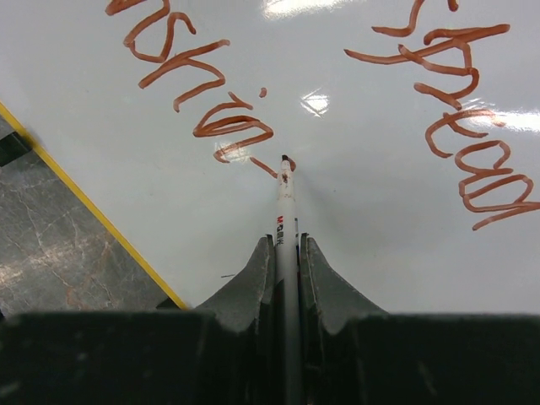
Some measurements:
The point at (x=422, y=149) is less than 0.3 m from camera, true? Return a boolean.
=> True
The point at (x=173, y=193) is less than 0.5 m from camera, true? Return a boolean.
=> True
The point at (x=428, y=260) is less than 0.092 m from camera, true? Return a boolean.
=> False
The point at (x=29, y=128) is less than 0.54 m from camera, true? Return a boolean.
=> True
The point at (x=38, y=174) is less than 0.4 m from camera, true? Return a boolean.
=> True
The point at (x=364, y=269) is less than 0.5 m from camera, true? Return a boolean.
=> True
